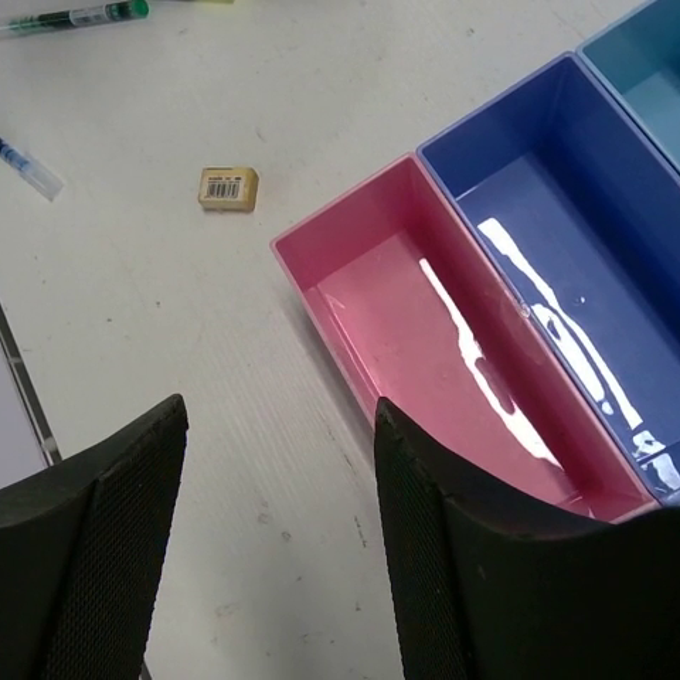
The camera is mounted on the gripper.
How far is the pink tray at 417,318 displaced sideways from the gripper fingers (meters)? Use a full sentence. Taken left-right from the claw, the pink tray at 417,318 is located 0.066 m to the right.
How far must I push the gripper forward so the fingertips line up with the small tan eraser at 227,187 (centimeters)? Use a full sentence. For the fingertips to be even with the small tan eraser at 227,187, the arm must advance 19.7 cm.
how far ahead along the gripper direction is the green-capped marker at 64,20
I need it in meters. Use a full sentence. Counting only the direction the gripper points, the green-capped marker at 64,20 is ahead of the jaw tips by 0.351 m.
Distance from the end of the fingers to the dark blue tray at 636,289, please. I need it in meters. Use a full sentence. Measured from the fingertips, the dark blue tray at 636,289 is 0.207 m away.
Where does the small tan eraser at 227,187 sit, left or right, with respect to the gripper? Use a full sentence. Relative to the end effector, the small tan eraser at 227,187 falls on the left.
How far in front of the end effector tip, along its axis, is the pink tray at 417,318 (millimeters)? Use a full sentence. The approach-axis offset between the TCP and the pink tray at 417,318 is 115 mm.
